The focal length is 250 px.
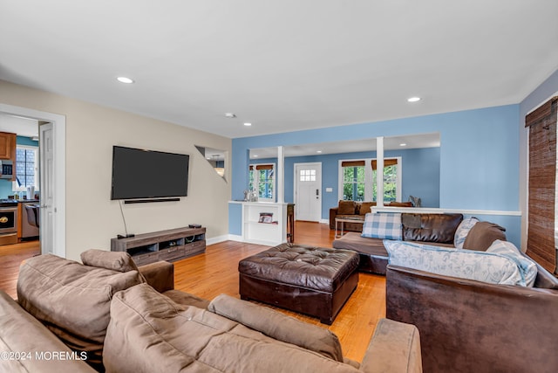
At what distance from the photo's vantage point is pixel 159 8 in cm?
161

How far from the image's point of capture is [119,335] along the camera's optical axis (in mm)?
711

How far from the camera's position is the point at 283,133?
5.28 meters

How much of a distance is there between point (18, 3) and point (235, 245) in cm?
441

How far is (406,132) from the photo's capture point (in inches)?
161

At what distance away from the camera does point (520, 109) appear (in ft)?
11.0

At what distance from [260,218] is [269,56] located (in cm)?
373

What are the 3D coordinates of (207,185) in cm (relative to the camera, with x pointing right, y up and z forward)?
(-147, 2, 521)

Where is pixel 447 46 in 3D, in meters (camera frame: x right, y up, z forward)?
(1.35, 1.12, 2.04)

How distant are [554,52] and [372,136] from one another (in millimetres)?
2367

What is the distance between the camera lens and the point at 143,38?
76.5 inches

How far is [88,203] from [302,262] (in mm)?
2990

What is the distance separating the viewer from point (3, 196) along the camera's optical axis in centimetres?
582

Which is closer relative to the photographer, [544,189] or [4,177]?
[544,189]

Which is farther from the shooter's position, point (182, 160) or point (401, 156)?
point (401, 156)

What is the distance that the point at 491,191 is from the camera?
3543mm

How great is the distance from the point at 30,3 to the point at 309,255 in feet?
9.64

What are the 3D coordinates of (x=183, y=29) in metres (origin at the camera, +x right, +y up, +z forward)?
(-0.68, 1.12, 1.82)

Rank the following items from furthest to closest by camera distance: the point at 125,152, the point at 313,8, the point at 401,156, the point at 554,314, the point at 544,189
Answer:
the point at 401,156 > the point at 125,152 > the point at 544,189 > the point at 313,8 > the point at 554,314

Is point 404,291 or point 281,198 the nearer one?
point 404,291

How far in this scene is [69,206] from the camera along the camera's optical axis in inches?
128

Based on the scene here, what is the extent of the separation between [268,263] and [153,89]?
2365 millimetres

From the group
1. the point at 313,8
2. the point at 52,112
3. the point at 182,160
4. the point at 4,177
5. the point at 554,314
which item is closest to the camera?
the point at 554,314
